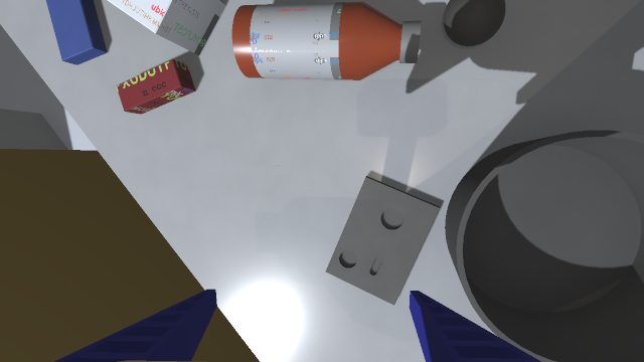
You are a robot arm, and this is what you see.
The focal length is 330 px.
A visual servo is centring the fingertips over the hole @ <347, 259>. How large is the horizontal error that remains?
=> 1.2 inches
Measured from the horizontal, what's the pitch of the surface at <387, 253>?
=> 1°
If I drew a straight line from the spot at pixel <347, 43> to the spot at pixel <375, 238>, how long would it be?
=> 6.4 inches
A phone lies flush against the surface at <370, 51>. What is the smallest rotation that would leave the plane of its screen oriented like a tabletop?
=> 43°
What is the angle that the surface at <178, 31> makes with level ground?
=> 90°
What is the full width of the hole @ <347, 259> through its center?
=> 0.6 inches
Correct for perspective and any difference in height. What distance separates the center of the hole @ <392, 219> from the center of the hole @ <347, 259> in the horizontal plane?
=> 2.2 inches
